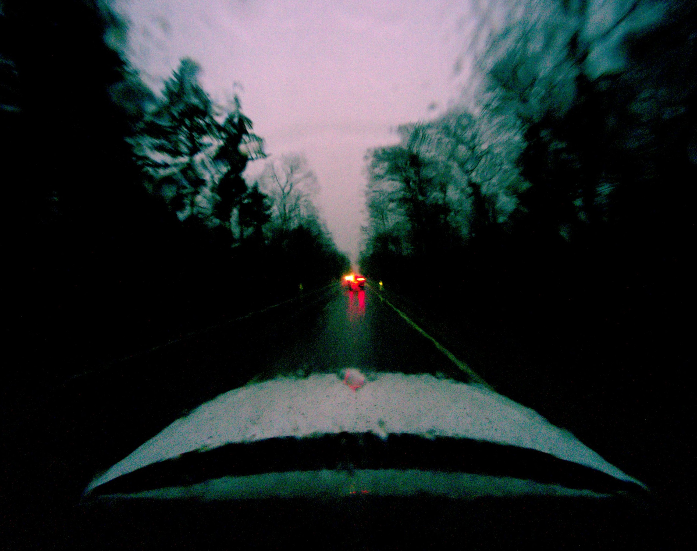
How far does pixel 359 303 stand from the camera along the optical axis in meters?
29.4

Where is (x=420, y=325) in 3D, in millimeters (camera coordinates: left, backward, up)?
(-2070, -8003, -1559)

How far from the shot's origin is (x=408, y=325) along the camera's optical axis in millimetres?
8168

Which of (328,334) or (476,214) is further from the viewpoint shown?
(476,214)

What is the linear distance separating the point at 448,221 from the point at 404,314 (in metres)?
16.5

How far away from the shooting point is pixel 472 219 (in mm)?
20142

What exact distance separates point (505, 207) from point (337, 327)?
12.6 m

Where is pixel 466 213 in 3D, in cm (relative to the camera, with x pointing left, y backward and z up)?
(-859, -1980, 456)

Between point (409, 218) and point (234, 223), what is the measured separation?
21808 mm

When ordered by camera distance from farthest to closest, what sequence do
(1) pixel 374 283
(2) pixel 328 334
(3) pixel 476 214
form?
(1) pixel 374 283, (3) pixel 476 214, (2) pixel 328 334

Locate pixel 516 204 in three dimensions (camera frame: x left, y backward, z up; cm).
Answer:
(-846, -1356, 357)

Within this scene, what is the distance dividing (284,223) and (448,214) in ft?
91.9

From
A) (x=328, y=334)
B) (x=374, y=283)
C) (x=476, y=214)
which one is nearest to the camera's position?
(x=328, y=334)

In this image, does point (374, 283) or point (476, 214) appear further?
point (374, 283)

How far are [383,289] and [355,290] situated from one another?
392cm

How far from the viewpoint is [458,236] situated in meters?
23.0

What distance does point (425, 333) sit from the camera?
6.92 metres

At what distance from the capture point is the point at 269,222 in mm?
32395

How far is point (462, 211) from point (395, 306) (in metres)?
11.2

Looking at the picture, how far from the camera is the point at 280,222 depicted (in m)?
42.9

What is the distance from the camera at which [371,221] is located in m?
35.3

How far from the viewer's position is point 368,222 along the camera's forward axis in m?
35.5

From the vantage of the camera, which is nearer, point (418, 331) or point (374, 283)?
point (418, 331)
